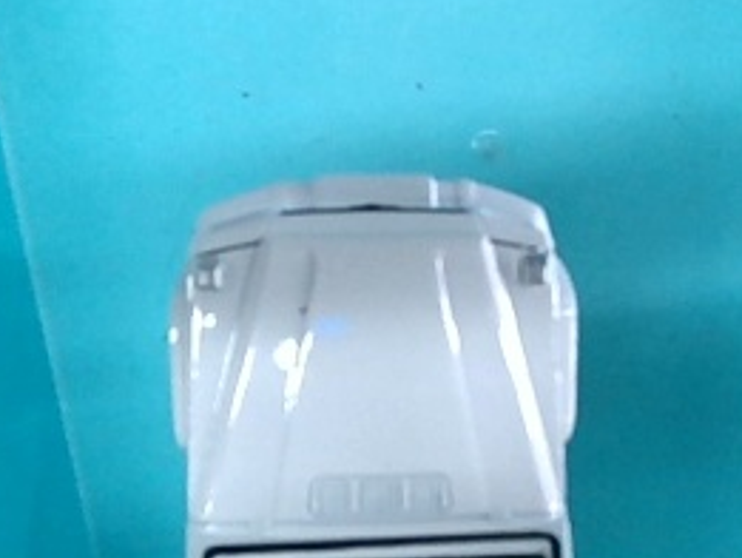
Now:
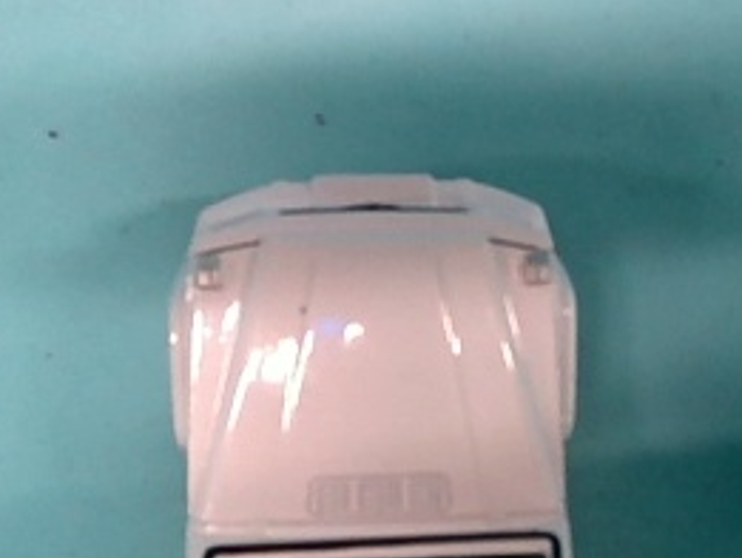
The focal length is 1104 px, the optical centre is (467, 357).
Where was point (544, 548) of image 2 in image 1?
moved
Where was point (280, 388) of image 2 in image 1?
moved
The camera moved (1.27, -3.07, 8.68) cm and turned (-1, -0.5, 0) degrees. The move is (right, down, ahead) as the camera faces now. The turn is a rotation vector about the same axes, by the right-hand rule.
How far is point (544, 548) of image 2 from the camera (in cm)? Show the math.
In image 1: it moved, so can't triangulate
Depth by eye ≈ 13.1 cm
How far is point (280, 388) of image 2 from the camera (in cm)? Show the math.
In image 1: it moved, so can't triangulate
Depth by eye ≈ 13.0 cm
